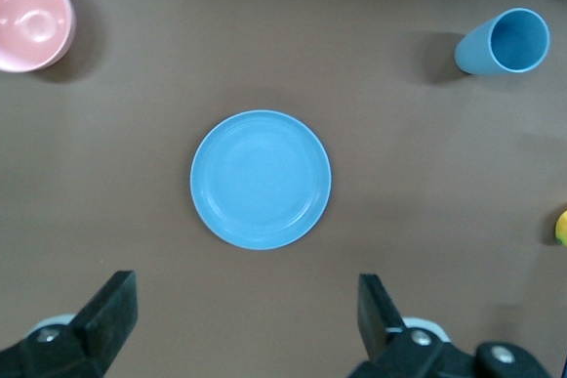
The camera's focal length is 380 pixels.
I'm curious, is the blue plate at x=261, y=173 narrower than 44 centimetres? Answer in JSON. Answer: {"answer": true}
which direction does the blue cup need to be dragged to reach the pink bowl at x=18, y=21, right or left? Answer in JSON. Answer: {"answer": "left"}
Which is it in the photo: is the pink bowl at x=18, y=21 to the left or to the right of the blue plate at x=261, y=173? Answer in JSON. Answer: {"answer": "left"}
